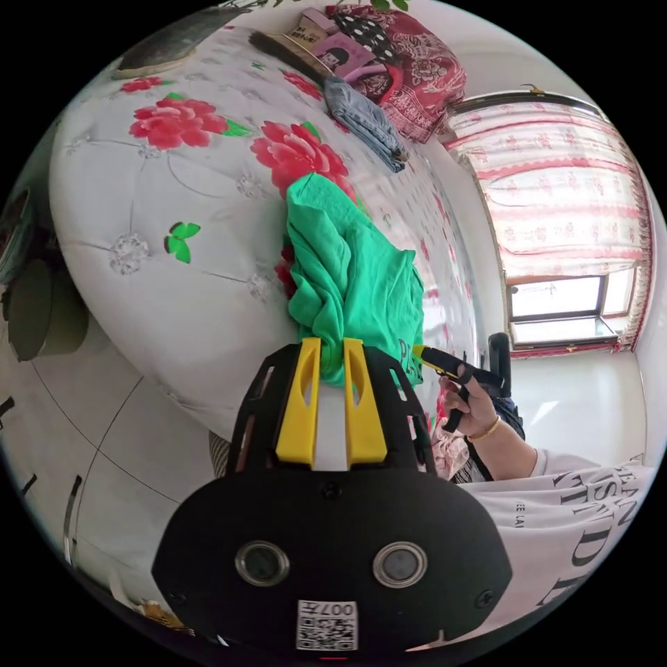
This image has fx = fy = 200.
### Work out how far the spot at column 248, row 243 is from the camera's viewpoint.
18.1 centimeters.

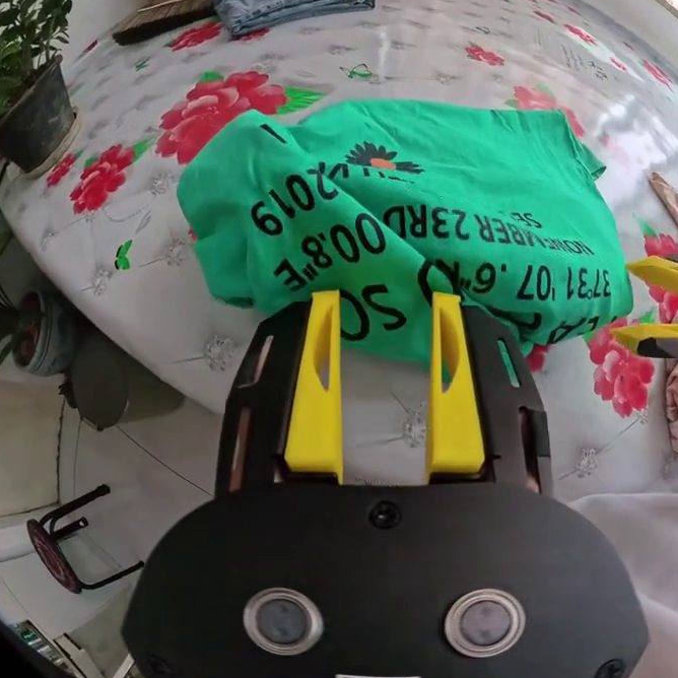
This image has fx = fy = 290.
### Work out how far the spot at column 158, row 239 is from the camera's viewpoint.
31.1 centimeters.

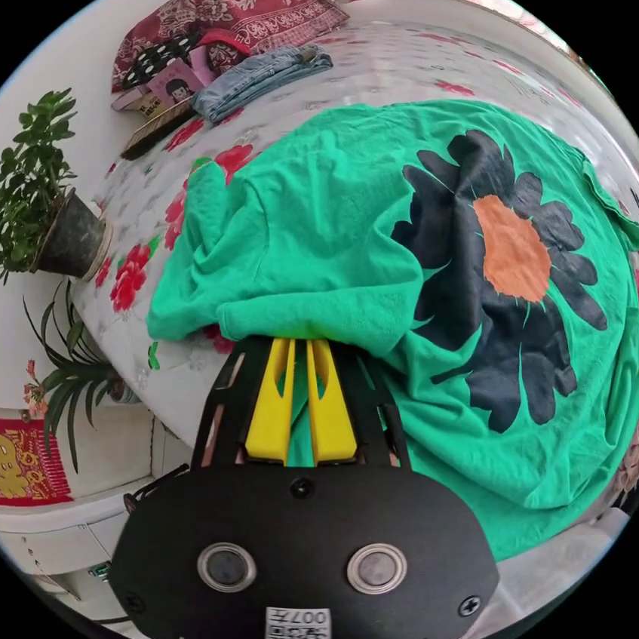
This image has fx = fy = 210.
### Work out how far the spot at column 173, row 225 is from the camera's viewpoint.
29.3 centimeters.

